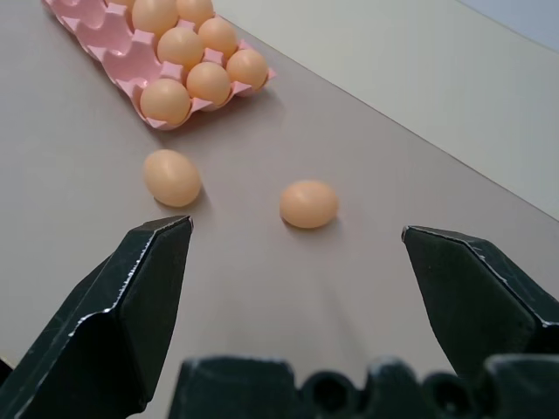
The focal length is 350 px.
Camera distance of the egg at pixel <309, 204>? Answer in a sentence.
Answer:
Along the camera's viewing axis, the egg at pixel <309, 204> is 10.5 inches out.
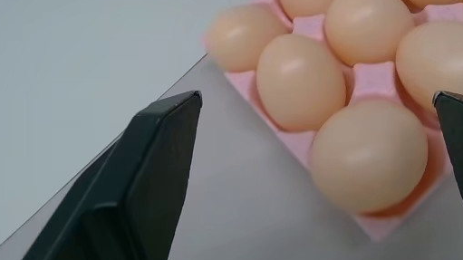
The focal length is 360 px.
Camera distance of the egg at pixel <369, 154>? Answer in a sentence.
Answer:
Along the camera's viewing axis, the egg at pixel <369, 154> is 5.0 inches out.
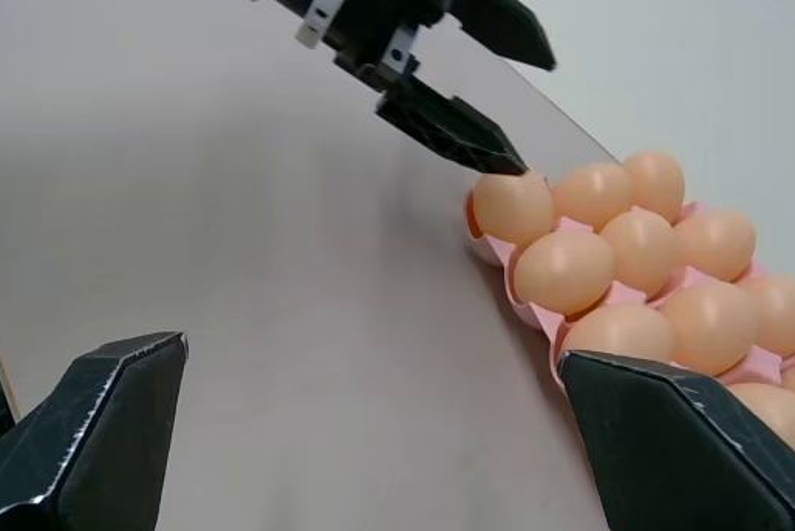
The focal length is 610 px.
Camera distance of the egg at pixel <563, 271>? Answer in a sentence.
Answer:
Along the camera's viewing axis, the egg at pixel <563, 271> is 11.0 inches out.
